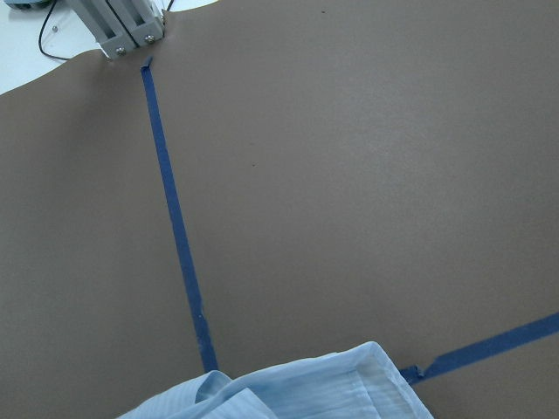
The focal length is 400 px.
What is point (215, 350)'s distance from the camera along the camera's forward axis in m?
0.28

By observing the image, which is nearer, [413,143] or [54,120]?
[413,143]

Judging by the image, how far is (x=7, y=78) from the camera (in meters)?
0.64

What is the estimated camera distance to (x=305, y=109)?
1.139 ft

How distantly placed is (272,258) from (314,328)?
5.9cm

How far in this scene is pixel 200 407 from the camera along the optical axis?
10.18 inches

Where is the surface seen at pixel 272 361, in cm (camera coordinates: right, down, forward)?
(-0.5, 10.2, 26.7)

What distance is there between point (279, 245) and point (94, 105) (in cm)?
25.4

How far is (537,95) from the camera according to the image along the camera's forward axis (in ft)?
1.00

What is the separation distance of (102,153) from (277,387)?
263 mm

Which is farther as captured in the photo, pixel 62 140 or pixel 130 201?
pixel 62 140

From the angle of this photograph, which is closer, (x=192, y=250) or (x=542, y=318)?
(x=542, y=318)

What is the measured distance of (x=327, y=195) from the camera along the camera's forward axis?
30.9 centimetres

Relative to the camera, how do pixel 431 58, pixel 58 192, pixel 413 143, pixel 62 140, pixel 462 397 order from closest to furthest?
pixel 462 397, pixel 413 143, pixel 431 58, pixel 58 192, pixel 62 140

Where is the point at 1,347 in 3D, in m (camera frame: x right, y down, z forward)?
(-0.220, 0.110, 0.317)

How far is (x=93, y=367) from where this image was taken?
29.3 cm

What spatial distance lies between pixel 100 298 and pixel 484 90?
0.34m

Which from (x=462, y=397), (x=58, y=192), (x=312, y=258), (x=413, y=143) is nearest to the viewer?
(x=462, y=397)

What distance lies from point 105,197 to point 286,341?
0.20 metres

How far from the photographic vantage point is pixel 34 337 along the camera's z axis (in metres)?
0.31

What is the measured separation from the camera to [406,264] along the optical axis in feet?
0.90

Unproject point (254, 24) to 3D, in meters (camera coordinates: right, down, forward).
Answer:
(-0.026, -0.184, 0.404)

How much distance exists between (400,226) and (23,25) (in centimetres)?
74.5
